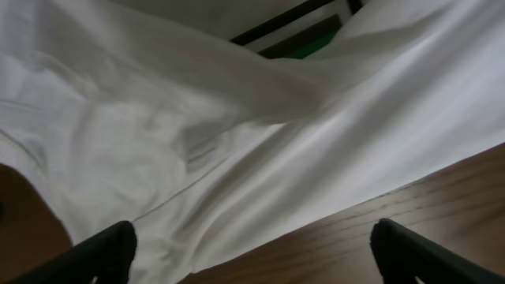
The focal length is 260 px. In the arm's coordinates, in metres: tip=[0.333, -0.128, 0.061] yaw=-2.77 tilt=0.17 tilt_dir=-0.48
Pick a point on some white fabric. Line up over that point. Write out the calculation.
White fabric: at (179, 135)
Where the gripper would land: (265, 164)
Error right in the image ≈ -0.053 m
Error up in the image ≈ 0.015 m
Image right, in the arm's axes = (cos(yaw), sin(yaw)) = (cos(-2.77), sin(-2.77)) = (-0.932, -0.363)
Image up, in the arm's axes = (-sin(yaw), cos(yaw)) = (0.363, -0.932)
Move = error right × image right + error up × image up = -0.053 × (-0.932, -0.363) + 0.015 × (0.363, -0.932) = (0.055, 0.005) m
Target = tip + move = (0.333, -0.128) + (0.055, 0.005) = (0.388, -0.123) m
Distance to move = √(0.055² + 0.005²) = 0.055 m
Already lined up (within 0.02 m)? 0.055 ≥ 0.02, so no
